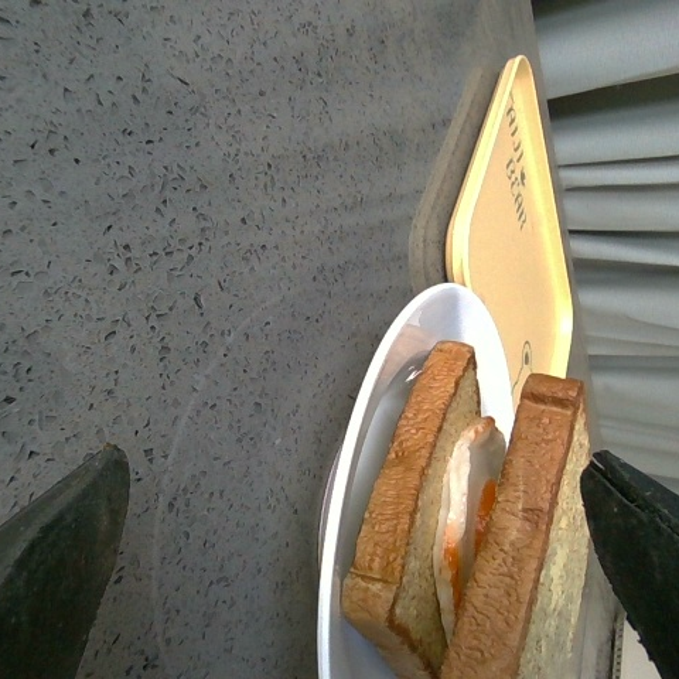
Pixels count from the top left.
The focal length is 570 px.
<question>Along the approach axis only, how far from the fingertips to the plate at pixel (446, 311)?
A: 4.8 in
B: 2.3 in
C: 1.6 in
D: 3.3 in</question>
<answer>A</answer>
<question>Tell me if the tool tip is pointed at the plate at pixel (446, 311) with no more than 1 in of miss.
A: No
B: Yes</question>
<answer>A</answer>
